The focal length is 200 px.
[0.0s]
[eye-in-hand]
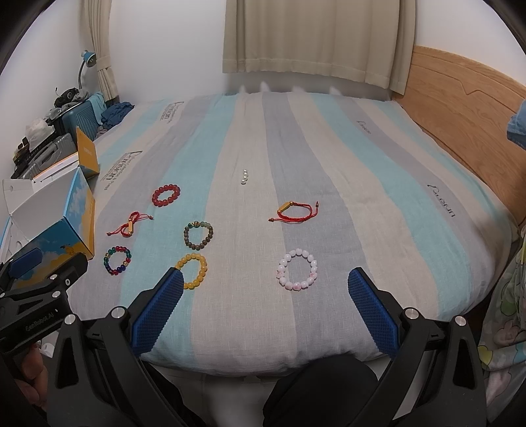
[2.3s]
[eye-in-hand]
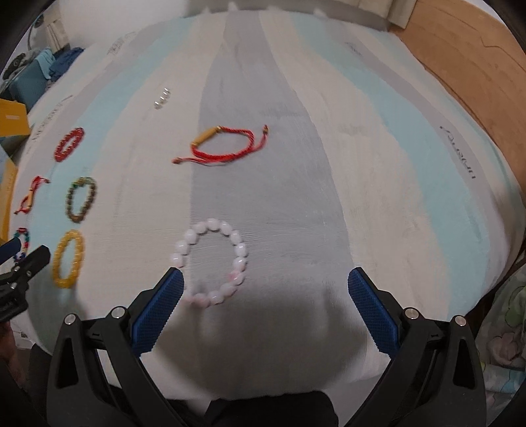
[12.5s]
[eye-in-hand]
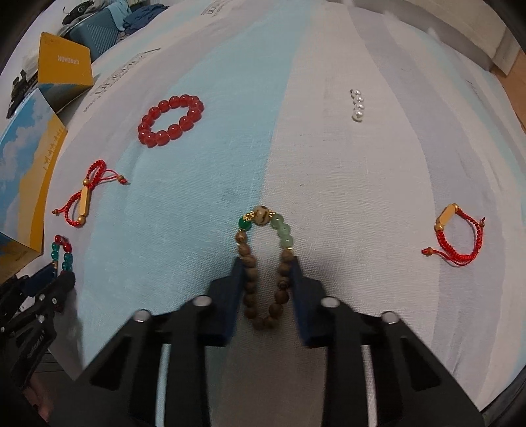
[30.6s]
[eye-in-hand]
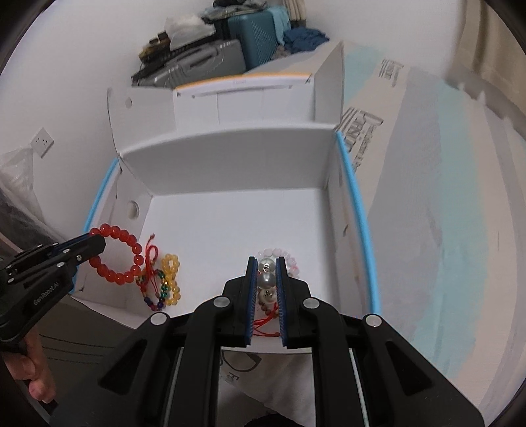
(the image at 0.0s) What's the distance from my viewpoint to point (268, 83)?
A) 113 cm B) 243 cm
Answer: A
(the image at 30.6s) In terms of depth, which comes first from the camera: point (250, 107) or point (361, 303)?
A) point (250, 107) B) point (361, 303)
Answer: B
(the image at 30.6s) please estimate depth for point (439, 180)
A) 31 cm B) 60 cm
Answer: A
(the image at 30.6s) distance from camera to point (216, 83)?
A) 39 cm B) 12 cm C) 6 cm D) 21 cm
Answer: A
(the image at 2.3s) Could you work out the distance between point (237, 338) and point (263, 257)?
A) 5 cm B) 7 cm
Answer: B
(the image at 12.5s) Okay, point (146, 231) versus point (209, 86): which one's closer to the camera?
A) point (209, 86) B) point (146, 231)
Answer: B
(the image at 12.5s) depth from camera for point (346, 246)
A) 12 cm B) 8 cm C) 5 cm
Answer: A
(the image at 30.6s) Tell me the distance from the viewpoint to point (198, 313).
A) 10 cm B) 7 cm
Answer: B
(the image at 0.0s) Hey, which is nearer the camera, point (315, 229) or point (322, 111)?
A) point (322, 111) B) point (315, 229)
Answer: B
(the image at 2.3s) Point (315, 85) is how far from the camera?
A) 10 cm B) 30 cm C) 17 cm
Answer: B
